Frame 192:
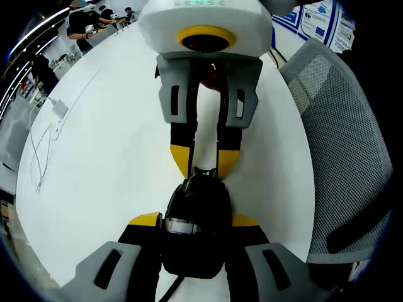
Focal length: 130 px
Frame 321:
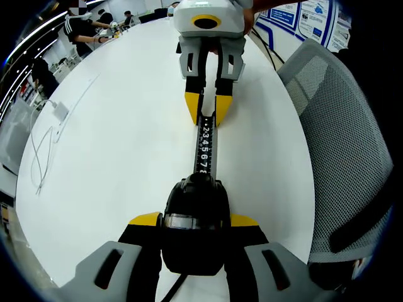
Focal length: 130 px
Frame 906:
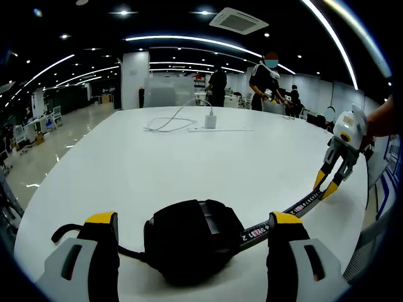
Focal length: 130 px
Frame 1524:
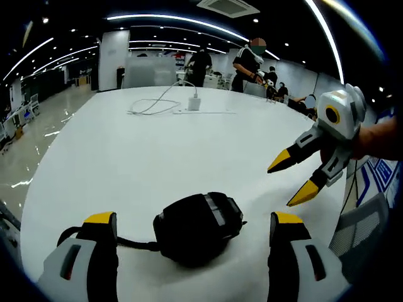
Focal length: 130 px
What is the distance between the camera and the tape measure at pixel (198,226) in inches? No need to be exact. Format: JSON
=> {"result_in": 3}
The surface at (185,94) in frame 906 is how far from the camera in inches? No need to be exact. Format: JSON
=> {"result_in": 43}
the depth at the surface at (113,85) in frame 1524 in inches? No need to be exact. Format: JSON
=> {"result_in": 142}
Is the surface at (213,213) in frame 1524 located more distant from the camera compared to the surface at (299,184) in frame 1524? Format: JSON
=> {"result": false}
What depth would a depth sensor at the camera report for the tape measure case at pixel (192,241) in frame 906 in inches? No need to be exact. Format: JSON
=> {"result_in": 3}
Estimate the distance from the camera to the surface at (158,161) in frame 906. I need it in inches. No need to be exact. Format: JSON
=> {"result_in": 12}
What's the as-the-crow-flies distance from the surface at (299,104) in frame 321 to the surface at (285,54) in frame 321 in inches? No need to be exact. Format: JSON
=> {"result_in": 107}
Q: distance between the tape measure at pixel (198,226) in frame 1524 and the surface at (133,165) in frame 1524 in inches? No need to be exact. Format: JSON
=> {"result_in": 8}
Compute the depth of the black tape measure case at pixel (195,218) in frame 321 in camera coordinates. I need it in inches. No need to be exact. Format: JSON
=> {"result_in": 3}
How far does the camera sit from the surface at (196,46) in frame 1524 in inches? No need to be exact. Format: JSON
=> {"result_in": 189}
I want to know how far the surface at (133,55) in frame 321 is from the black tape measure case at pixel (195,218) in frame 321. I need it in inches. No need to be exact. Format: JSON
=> {"result_in": 22}
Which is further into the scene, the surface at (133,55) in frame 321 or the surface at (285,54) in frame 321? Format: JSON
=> {"result": "surface at (285,54) in frame 321"}
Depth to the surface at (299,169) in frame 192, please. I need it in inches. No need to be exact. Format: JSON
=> {"result_in": 7}
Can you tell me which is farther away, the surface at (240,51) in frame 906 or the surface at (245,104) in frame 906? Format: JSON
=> {"result": "surface at (245,104) in frame 906"}
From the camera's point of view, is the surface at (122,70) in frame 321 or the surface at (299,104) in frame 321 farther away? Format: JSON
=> {"result": "surface at (122,70) in frame 321"}
